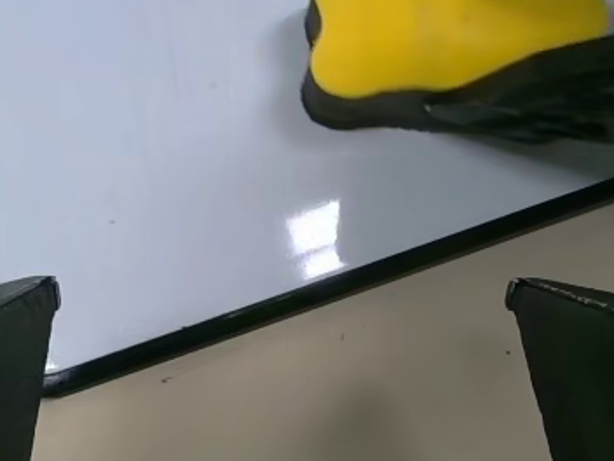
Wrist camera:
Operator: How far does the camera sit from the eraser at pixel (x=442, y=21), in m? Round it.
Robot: The camera is 0.15 metres from the eraser at pixel (x=442, y=21).
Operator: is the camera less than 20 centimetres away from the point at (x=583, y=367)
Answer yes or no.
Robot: Yes.
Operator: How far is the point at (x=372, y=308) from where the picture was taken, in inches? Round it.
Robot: Depth: 6 inches.
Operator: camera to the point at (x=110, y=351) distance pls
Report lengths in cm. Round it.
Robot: It's about 14 centimetres away.
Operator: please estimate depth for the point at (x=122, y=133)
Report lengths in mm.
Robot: Roughly 151 millimetres from the viewpoint.
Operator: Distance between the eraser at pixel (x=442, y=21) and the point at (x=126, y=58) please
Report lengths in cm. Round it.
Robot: Estimated: 7 centimetres.
